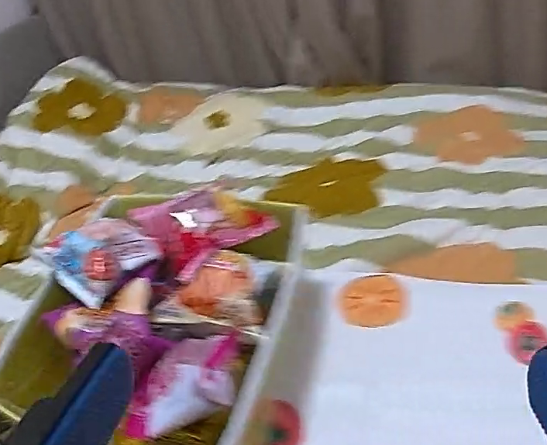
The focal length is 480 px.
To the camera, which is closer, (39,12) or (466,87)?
(466,87)

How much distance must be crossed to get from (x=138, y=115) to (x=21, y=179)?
0.428 m

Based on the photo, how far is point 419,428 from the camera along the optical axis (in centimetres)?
41.3

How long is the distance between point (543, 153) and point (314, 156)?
1.884 ft

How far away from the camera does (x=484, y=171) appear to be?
1013mm

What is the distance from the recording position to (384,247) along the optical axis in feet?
2.830

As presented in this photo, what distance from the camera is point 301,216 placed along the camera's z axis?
1.654 ft

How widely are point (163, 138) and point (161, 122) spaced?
106mm

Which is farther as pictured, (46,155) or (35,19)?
(35,19)

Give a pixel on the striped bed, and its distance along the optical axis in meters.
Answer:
(403,167), 1.069 meters

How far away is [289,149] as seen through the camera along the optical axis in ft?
3.982

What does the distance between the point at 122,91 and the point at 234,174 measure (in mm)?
605

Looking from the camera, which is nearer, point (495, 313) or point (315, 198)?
point (495, 313)

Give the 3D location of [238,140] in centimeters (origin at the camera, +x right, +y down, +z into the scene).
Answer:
(-9.6, -21.9, 126.9)

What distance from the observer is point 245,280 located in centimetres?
42.7

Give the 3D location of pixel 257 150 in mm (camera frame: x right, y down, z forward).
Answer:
(-42, -185, 1231)

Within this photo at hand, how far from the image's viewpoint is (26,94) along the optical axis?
1440 mm

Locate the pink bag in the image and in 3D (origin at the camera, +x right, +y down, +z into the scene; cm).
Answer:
(190, 380), at (-6.4, 11.8, 34.2)

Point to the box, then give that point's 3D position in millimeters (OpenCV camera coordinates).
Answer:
[239, 426], at (-27, 147, 324)

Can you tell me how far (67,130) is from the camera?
127.6 cm
